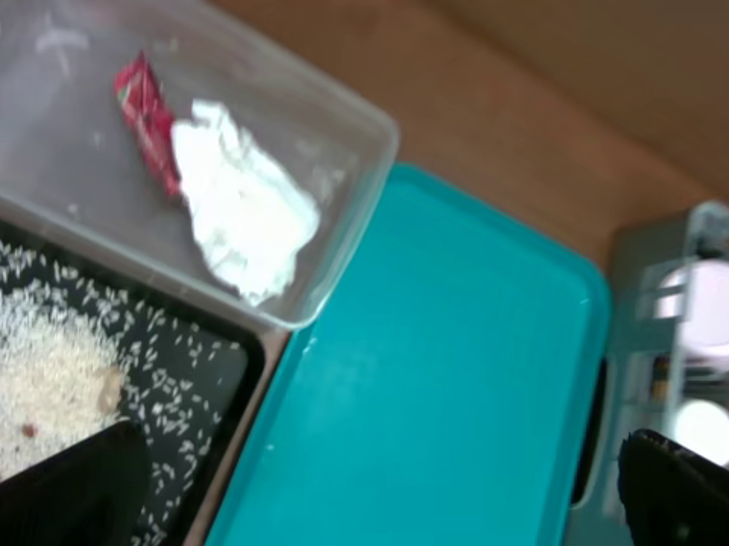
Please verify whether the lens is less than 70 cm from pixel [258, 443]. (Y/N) Y
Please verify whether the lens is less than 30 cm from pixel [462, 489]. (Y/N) N
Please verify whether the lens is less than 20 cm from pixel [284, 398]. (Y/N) N
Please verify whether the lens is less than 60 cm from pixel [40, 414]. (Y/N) Y
